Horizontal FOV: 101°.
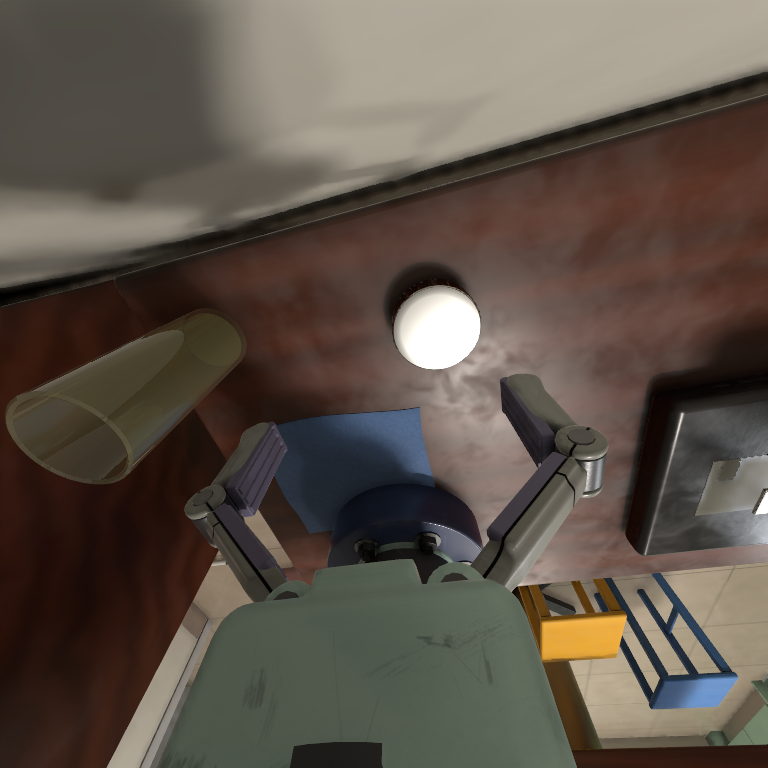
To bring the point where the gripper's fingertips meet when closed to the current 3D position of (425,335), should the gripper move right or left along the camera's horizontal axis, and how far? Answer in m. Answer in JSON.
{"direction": "right", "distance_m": 0.029}

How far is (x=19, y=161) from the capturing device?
0.046 m

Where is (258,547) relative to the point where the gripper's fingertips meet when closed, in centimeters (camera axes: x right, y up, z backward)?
(-3.2, -2.8, 5.2)

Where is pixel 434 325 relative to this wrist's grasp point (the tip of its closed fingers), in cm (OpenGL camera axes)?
(3.5, 5.4, -9.3)

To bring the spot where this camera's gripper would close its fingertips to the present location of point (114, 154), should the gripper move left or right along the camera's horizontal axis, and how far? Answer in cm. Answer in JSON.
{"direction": "left", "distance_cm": 4.7}

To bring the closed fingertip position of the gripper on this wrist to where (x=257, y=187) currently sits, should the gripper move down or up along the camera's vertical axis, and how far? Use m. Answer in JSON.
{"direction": "up", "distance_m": 0.086}

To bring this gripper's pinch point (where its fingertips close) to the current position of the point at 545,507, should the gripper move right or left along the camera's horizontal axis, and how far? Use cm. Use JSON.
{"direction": "right", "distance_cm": 3.5}

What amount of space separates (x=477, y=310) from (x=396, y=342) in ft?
0.200

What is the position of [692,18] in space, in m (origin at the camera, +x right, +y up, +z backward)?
(0.063, 0.075, -0.064)

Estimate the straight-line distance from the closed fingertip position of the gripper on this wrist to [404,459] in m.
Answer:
0.194

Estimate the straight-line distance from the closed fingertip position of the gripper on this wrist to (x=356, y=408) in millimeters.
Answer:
158

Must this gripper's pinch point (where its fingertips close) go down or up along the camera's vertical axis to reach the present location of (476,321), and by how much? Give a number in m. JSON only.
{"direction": "up", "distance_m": 0.057}

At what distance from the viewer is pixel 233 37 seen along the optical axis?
3.2 cm

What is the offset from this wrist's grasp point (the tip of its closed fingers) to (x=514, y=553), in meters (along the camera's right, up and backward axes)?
(0.026, -0.022, 0.065)

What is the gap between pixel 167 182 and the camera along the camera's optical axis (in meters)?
0.078

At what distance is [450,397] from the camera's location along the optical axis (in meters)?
0.276

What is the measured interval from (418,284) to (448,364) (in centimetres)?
6.3

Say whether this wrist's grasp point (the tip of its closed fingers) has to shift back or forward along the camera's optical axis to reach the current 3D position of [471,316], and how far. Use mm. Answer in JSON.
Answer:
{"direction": "forward", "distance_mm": 89}

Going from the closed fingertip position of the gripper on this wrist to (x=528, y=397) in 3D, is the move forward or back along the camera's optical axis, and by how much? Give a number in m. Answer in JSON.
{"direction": "back", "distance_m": 0.027}

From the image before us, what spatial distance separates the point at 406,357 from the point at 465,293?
6.1 centimetres
